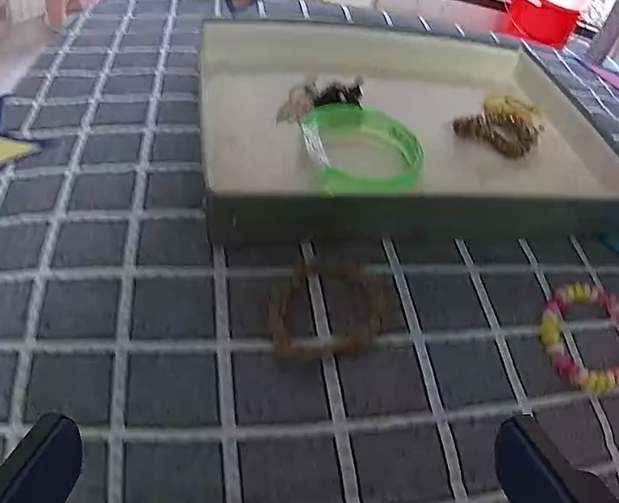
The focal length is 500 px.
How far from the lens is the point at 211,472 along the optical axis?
16.5 cm

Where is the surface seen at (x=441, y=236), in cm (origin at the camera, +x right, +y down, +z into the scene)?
(7.1, -0.8, 26.1)

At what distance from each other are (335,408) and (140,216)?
0.14 m

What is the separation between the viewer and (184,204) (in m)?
0.25

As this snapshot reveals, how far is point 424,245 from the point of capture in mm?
259

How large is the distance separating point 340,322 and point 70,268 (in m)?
0.13

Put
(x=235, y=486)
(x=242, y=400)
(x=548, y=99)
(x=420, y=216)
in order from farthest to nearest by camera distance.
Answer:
(x=548, y=99) > (x=420, y=216) > (x=242, y=400) > (x=235, y=486)

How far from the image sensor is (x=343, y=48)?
1.230 feet

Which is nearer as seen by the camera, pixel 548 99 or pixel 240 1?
pixel 548 99

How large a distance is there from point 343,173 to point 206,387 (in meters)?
0.13

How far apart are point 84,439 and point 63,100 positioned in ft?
0.81

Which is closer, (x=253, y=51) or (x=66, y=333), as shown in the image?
(x=66, y=333)

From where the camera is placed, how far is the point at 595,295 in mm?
248

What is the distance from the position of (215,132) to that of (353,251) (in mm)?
119

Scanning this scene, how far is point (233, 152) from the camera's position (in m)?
0.28

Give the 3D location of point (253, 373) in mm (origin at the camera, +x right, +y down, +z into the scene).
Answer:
(-23, 49, 196)

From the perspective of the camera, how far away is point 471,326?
0.23 metres

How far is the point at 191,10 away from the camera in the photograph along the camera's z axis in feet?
1.43

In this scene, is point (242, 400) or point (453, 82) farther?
point (453, 82)

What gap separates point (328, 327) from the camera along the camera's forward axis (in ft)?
0.71

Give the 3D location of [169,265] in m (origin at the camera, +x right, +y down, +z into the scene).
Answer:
(-0.066, 0.006, 0.227)

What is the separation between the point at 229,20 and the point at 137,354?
0.27 m

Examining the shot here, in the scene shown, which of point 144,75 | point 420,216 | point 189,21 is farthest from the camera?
point 189,21
